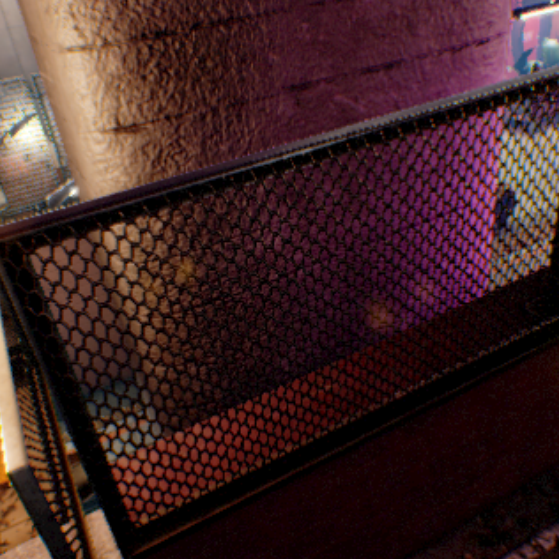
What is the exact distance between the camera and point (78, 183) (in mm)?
3956

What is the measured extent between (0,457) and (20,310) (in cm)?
273

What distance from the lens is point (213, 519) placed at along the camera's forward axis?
80.1 inches

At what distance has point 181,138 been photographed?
3.12 metres

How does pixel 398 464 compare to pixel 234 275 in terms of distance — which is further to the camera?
pixel 234 275

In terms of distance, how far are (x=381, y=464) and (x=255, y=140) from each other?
1.94m

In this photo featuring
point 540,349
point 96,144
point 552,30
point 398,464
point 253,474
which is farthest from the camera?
point 552,30

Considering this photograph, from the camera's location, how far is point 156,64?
2.90 metres

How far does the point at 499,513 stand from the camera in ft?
9.82

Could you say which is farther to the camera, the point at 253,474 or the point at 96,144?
the point at 96,144

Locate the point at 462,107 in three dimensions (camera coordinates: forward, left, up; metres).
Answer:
(1.78, -0.57, 0.53)

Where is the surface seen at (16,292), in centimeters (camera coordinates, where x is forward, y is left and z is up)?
(129, 61, -3)

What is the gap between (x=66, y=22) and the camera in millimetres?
2720

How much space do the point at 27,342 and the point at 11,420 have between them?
7.50 feet

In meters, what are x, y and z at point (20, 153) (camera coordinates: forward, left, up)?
(10.84, 5.00, 2.43)

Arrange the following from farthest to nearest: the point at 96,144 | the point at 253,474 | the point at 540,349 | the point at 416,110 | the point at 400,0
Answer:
the point at 400,0 → the point at 96,144 → the point at 540,349 → the point at 253,474 → the point at 416,110

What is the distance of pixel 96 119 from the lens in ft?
9.69

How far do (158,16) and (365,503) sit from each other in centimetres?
250

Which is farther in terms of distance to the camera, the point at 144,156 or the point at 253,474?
the point at 144,156

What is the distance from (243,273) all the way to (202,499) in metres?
1.93

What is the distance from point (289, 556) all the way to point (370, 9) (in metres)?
2.96

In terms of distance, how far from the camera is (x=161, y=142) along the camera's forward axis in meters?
3.08

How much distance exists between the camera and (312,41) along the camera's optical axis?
3.26 metres
